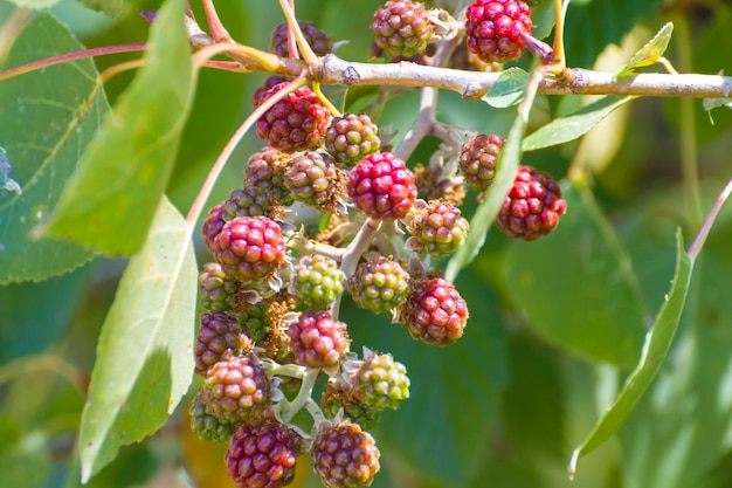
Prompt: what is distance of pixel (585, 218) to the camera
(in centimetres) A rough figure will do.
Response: 41 centimeters.

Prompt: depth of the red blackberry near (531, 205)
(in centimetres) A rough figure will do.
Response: 31 centimeters.

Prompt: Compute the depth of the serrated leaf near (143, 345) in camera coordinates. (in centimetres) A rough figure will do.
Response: 28 centimeters.

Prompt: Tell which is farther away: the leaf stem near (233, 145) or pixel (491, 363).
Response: Pixel (491, 363).

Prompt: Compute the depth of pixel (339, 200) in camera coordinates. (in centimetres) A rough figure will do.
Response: 30 centimeters.

